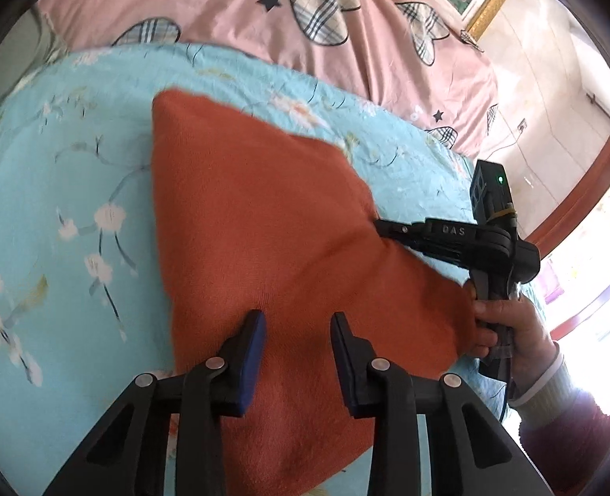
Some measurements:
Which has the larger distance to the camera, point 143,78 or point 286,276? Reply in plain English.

Depth comparison of point 143,78 and point 286,276: the farther is point 143,78.

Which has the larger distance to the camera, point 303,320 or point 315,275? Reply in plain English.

Depth comparison of point 303,320 and point 315,275: the farther is point 315,275.

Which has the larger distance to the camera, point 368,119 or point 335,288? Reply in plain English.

Depth comparison of point 368,119 and point 335,288: the farther is point 368,119.

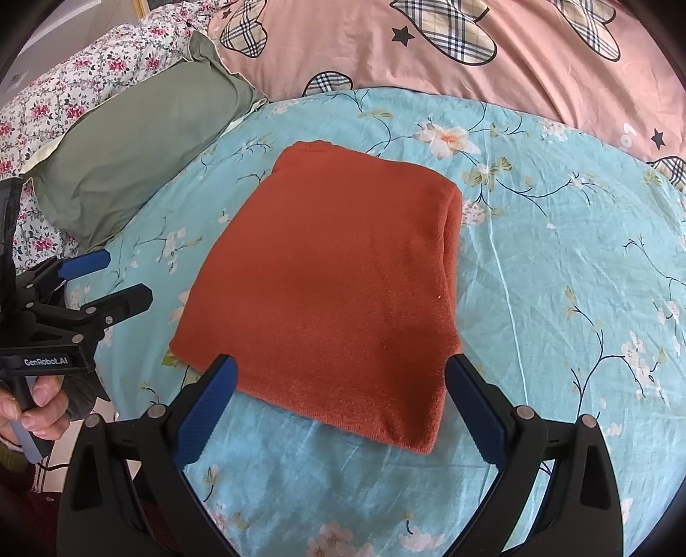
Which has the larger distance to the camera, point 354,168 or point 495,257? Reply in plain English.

Depth comparison of point 354,168 and point 495,257: the farther is point 354,168.

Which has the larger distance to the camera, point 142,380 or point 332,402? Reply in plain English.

Depth comparison of point 142,380 and point 332,402: the farther is point 142,380.

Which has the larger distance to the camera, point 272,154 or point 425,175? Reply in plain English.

Depth comparison of point 272,154 and point 425,175: the farther is point 272,154.

